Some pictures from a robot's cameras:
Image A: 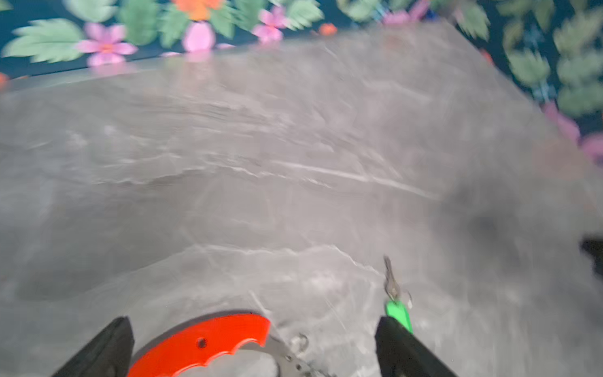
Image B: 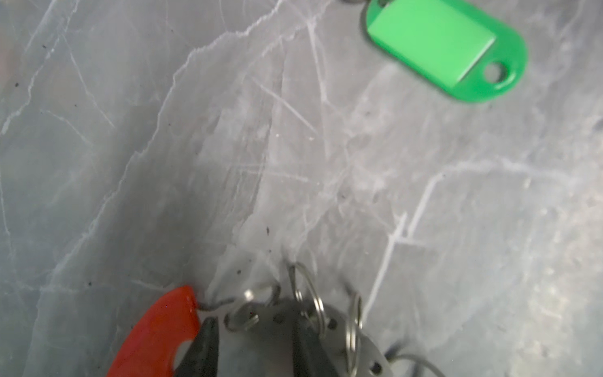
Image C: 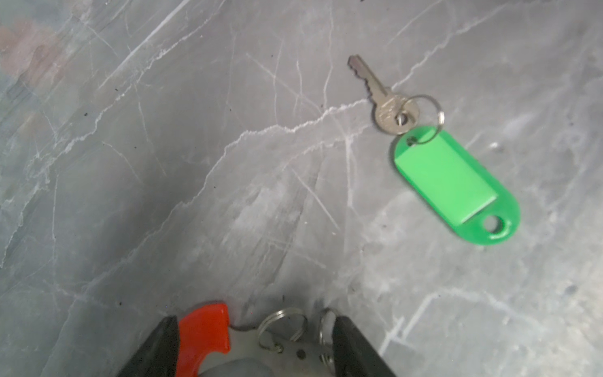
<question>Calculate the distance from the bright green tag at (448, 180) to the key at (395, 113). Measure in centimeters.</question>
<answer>3.2</answer>
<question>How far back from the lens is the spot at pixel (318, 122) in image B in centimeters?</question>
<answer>10.0</answer>
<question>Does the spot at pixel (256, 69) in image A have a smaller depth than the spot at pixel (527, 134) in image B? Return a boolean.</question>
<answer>false</answer>
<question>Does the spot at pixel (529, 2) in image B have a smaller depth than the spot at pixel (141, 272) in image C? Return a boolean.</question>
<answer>true</answer>
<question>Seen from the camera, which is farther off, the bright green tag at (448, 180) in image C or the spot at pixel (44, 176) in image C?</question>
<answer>spot at pixel (44, 176) in image C</answer>
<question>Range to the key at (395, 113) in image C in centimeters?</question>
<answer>12.1</answer>
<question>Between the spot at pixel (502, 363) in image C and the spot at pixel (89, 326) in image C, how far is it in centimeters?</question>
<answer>20.1</answer>
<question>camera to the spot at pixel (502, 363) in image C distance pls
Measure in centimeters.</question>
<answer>11.0</answer>
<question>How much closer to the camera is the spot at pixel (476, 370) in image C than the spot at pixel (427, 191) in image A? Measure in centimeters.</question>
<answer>28.0</answer>
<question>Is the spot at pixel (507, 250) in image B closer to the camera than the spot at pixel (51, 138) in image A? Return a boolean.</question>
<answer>true</answer>
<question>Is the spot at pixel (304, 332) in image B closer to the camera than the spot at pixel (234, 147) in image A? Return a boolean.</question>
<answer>true</answer>
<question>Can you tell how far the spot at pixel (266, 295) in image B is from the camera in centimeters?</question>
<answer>10.6</answer>
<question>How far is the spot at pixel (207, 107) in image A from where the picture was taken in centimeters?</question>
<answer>32.6</answer>
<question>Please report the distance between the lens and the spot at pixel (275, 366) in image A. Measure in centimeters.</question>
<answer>23.4</answer>
